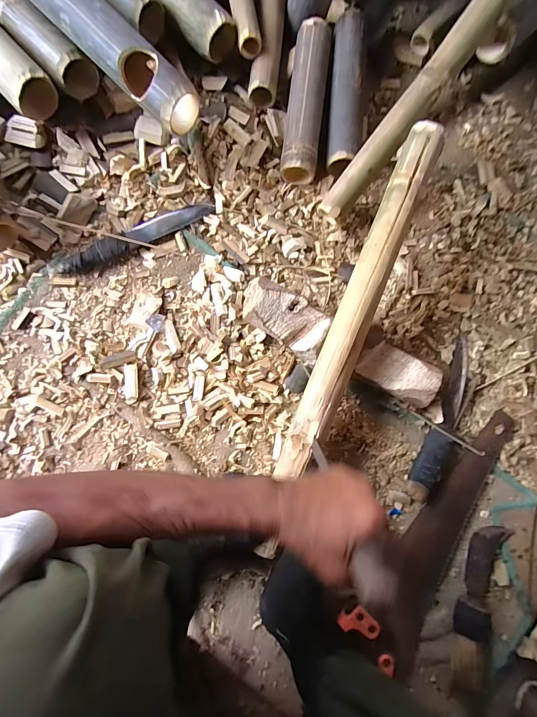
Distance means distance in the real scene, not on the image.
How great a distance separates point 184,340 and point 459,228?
20.61 inches

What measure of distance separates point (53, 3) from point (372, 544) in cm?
75.9

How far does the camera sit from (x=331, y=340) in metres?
0.495

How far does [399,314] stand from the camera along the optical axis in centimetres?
58.9

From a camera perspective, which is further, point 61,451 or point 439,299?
point 439,299

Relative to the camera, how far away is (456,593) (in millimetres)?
545

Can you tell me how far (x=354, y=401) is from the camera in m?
0.570

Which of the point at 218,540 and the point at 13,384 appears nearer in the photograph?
the point at 218,540

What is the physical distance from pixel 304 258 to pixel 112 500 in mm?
454

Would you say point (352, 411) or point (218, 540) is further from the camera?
point (352, 411)

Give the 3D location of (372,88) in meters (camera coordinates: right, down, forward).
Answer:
(0.192, -0.498, 0.620)

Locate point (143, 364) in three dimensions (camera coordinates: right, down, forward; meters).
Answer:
(-0.201, 0.010, 0.541)

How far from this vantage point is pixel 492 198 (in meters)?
0.606

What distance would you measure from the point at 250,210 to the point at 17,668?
0.580 metres

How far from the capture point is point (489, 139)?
0.628 m

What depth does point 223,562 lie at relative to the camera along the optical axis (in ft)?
1.711

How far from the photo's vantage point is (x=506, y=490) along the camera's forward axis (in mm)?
575

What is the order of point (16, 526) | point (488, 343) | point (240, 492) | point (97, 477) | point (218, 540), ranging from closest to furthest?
point (16, 526), point (97, 477), point (240, 492), point (218, 540), point (488, 343)

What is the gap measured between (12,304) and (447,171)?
781mm

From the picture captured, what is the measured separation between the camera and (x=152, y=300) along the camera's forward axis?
21.52 inches

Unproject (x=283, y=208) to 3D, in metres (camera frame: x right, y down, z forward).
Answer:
(0.026, -0.258, 0.580)

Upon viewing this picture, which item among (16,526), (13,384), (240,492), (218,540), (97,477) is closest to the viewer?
(16,526)

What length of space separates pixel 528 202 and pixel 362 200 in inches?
12.51
